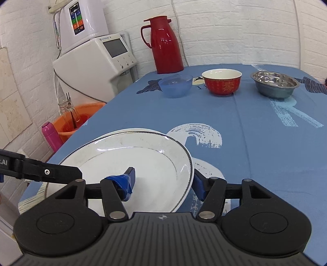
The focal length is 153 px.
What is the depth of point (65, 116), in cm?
68.6
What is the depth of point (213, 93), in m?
0.40
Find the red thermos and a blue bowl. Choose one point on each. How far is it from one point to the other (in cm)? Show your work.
Red thermos: at (165, 45), depth ≈ 63.1 cm
Blue bowl: at (175, 85), depth ≈ 38.9 cm
Difference across the image ≈ 29.0 cm
Depth difference = 63.1 - 38.9 = 24.2 cm
Distance = √(difference across the image² + depth difference²) = √(29.0² + 24.2²) = 37.8 cm
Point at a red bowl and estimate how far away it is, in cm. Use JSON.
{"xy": [222, 82], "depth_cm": 33.3}
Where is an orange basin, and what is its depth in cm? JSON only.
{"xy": [78, 118], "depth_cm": 72.4}
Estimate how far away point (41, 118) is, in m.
0.73
